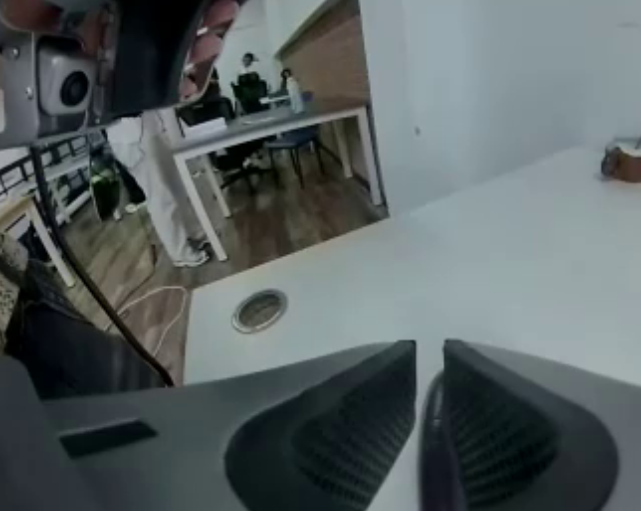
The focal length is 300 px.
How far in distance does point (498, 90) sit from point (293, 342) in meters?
0.851

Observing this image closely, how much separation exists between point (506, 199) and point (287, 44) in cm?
431.8

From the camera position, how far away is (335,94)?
8.092 feet

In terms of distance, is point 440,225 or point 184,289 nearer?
point 440,225

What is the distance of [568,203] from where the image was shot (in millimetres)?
344

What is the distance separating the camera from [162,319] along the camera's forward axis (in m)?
1.768

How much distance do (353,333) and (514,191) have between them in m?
0.354

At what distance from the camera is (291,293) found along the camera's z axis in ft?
1.243

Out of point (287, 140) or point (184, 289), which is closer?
point (184, 289)

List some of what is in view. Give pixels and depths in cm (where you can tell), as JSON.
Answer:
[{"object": "round grommet", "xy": [261, 311], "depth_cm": 36.7}, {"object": "white table", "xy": [626, 287], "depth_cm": 20.7}, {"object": "eggplant", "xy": [432, 484]}]

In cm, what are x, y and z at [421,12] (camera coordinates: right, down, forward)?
(25.4, -73.3, 69.0)

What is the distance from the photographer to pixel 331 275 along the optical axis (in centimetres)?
38.5

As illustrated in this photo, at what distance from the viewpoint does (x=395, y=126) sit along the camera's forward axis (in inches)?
41.11

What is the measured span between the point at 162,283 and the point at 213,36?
7.240 feet

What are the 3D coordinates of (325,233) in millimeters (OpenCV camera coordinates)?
(30, -145, 2067)

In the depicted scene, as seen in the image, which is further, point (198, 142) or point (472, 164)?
point (198, 142)

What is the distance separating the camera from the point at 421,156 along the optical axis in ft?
3.098

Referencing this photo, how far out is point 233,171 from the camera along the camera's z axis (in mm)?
3147
